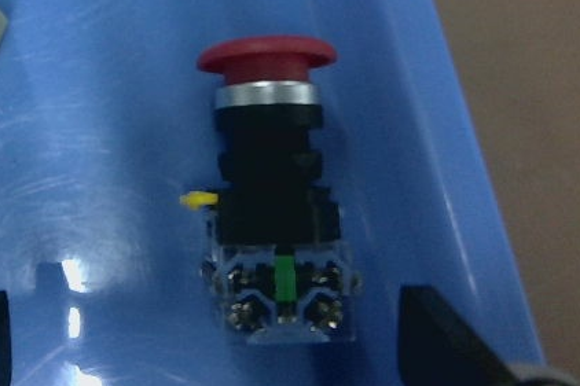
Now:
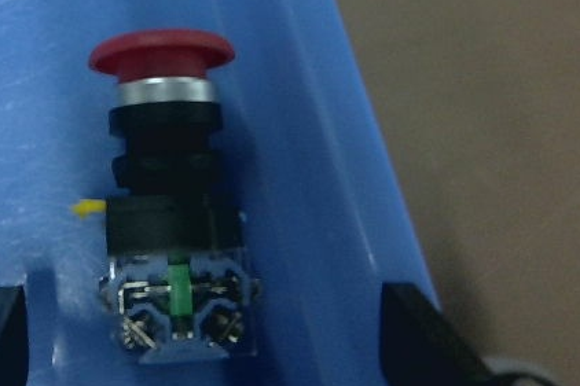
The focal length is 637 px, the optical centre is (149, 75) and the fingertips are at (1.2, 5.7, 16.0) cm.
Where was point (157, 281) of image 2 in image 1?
[264, 269]
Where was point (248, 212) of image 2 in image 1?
[345, 205]
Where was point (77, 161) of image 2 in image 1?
[180, 152]
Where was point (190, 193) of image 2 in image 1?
[294, 189]
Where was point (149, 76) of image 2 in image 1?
[256, 79]
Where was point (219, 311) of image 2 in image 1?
[321, 298]
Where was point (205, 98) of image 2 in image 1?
[308, 100]
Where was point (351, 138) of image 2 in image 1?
[447, 141]
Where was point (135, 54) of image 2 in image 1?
[243, 59]
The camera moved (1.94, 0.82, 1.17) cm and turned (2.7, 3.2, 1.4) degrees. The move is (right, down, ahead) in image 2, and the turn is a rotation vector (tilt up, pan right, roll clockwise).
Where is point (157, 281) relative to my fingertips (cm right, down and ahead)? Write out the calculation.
Same point in image 1: (264, 269)
Lens distortion: small
With the camera's turn undone = (264, 269) rotated by (-2.7, -3.2, -1.4) degrees = (234, 298)
Shift in x = 234 − 157 = 77 px
Pixels from centre = 234 − 149 = 85 px
Depth = (focal length × move right − pixels from centre × move ahead) / shift = (637 × 1.94 − 85 × 1.17) / 77 = (1235.78 − 99.45) / 77 = 1136.33 / 77 = 14.8 cm
Right of the camera = (x − centre x) × depth / focal length = (157 − 149) × 14.8 / 637 = 0.2 cm
Down from the camera = (y − centre y) × depth / focal length = (281 − 75) × 14.8 / 637 = 4.8 cm
From the fingertips = (right, down, depth) − fingertips = (0.2, 4.8, 14.8) − (1.2, 5.7, 16.0) = (-1.0, -0.9, -1.2) cm
If I closed now, would that point be between the fingertips? maybe
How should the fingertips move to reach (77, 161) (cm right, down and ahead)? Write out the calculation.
Same point in image 1: (180, 152)
Lens distortion: small
With the camera's turn undone = (180, 152) rotated by (-2.7, -3.2, -1.4) degrees = (147, 182)
Shift in x = 147 − 77 = 70 px
Pixels from centre = 147 − 149 = -2 px
Depth = (focal length × move right − pixels from centre × move ahead) / shift = (637 × 1.94 − (-2) × 1.17) / 70 = (1235.78 − (-2.34)) / 70 = 1238.12 / 70 = 17.7 cm
Right of the camera = (x − centre x) × depth / focal length = (77 − 149) × 17.7 / 637 = -2.0 cm
Down from the camera = (y − centre y) × depth / focal length = (161 − 75) × 17.7 / 637 = 2.4 cm
From the fingertips = (right, down, depth) − fingertips = (-2.0, 2.4, 17.7) − (1.2, 5.7, 16.0) = (-3.2, -3.3, 1.7) cm
If I closed now, would that point be between the fingertips? no
